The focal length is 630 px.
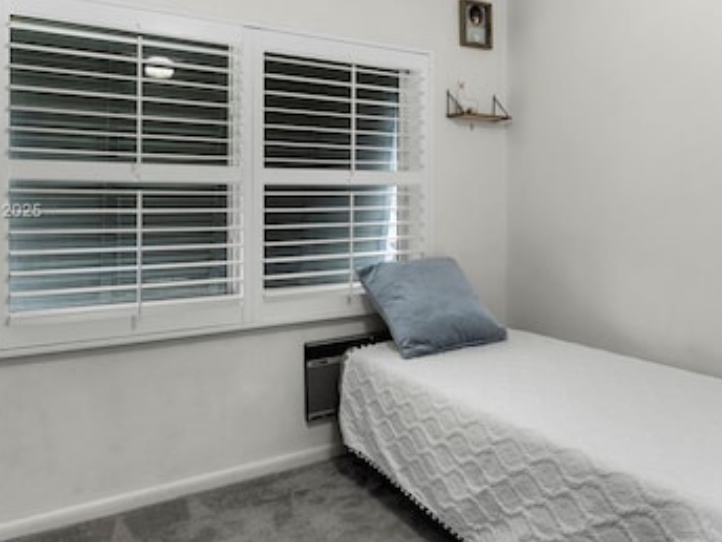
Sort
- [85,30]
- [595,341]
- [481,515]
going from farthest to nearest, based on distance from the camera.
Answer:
[595,341] → [85,30] → [481,515]

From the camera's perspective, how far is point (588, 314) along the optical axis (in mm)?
3067

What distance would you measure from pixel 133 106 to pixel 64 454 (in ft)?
4.54

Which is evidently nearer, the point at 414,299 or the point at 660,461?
the point at 660,461

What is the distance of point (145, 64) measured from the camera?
2.64 metres

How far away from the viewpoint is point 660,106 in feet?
8.51

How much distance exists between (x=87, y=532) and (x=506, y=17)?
3.17 m

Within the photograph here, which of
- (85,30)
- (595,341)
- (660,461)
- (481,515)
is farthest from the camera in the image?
(595,341)

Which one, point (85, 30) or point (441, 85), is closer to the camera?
point (85, 30)

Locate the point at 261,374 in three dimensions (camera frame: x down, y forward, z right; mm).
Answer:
(462, 3025, -435)

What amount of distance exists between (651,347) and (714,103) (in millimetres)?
1098

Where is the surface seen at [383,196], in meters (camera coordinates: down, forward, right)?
(-0.40, 3.29, 0.13)

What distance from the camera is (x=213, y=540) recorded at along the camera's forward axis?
2533 millimetres

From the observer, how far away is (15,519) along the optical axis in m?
2.63

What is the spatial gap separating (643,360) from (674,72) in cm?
127

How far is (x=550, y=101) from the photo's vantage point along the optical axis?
3198 mm

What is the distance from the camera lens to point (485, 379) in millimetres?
2412

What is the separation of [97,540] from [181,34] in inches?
78.2

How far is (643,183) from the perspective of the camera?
2.71 m

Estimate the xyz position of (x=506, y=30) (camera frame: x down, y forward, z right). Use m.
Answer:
(-1.39, 3.47, 0.85)

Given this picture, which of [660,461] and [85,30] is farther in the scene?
[85,30]

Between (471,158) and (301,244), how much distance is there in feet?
3.60

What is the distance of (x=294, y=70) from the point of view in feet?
9.71
